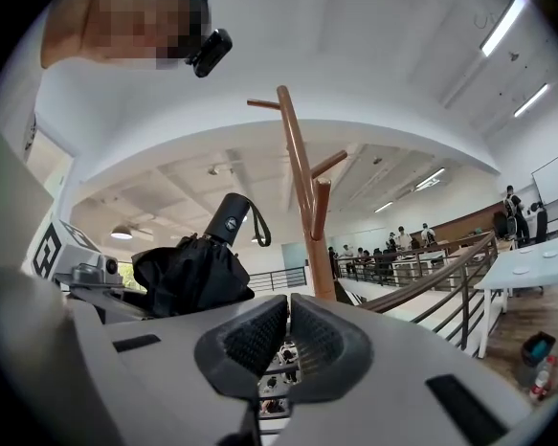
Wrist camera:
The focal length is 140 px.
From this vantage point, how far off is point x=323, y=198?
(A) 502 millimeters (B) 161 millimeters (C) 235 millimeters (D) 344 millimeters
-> B
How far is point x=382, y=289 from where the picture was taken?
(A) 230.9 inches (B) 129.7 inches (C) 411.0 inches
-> B
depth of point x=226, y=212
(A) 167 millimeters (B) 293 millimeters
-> A
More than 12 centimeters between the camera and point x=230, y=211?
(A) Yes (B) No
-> A
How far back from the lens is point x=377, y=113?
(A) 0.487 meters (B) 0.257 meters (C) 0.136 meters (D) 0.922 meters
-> D
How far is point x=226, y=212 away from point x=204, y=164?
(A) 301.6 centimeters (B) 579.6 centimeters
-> A
